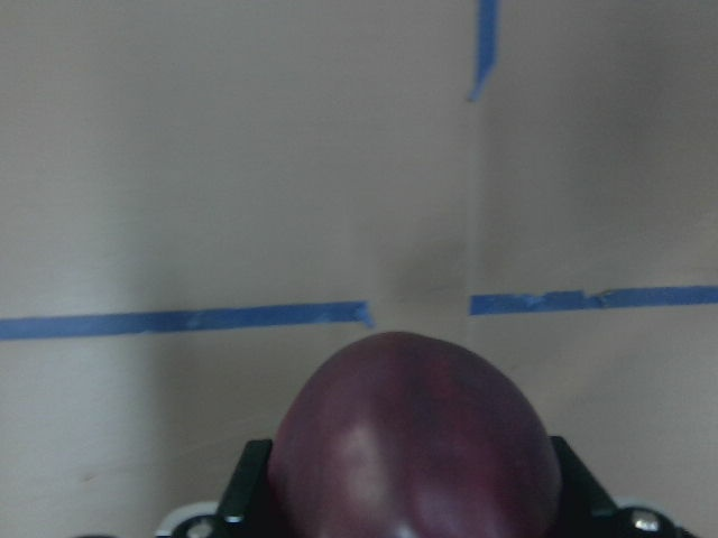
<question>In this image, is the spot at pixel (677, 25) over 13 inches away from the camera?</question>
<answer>No</answer>
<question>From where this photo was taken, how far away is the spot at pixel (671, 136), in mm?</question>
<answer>About 258 millimeters.</answer>
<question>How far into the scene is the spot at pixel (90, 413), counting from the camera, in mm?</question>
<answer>Approximately 244 millimeters.</answer>
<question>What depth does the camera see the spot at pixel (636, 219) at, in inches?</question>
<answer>That's 10.3 inches.</answer>
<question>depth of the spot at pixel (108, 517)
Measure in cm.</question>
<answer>25.0 centimeters.</answer>
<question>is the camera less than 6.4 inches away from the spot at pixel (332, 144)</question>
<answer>No</answer>
